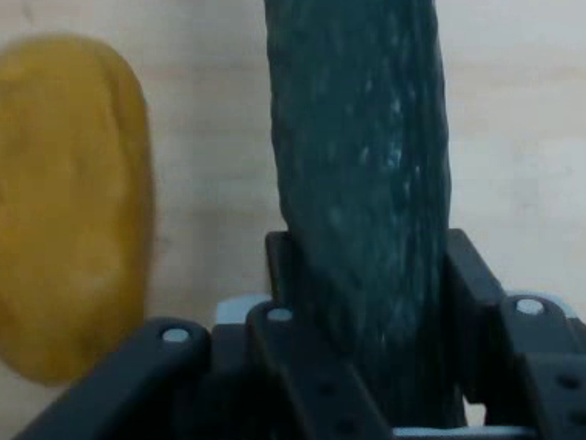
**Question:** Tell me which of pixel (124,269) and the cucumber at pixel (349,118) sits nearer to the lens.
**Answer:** the cucumber at pixel (349,118)

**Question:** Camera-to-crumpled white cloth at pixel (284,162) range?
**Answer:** can't see any crumpled white cloth

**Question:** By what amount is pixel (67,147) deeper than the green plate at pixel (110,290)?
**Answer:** not visible

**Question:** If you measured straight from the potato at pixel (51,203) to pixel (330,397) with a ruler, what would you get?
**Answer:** about 0.129 m

